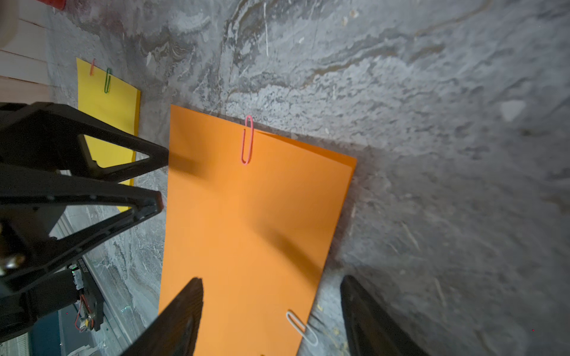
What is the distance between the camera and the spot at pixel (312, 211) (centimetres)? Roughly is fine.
10 cm
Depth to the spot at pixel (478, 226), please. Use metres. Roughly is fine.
0.07 m
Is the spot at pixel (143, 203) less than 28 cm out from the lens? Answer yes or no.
Yes
